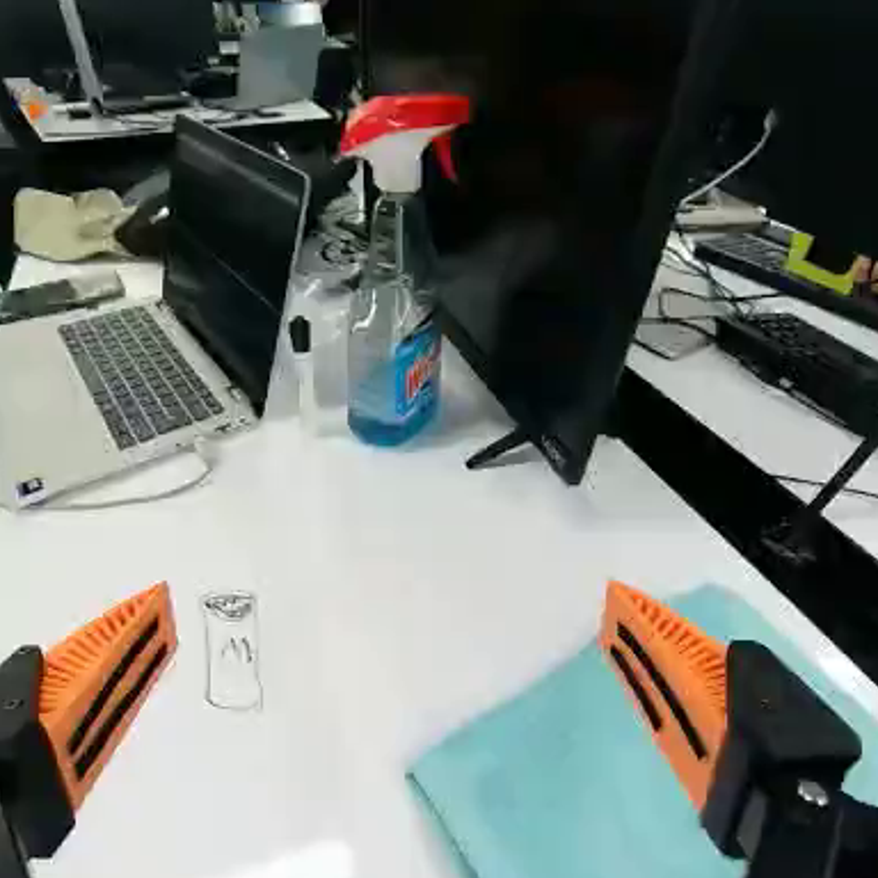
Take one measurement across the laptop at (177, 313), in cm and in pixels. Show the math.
True size ≈ 36.3 cm
Endpoints: (6, 500), (303, 177)
Size in pixels = sqrt((303 - 6)^2 + (500 - 177)^2) = 439 px
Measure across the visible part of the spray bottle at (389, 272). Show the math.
True size ≈ 26.2 cm
Endpoints: (372, 441), (408, 98)
Size in pixels = sqrt((408 - 372)^2 + (441 - 98)^2) = 345 px
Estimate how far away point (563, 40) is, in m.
0.32
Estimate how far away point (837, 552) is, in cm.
42.7
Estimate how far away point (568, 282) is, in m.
0.37
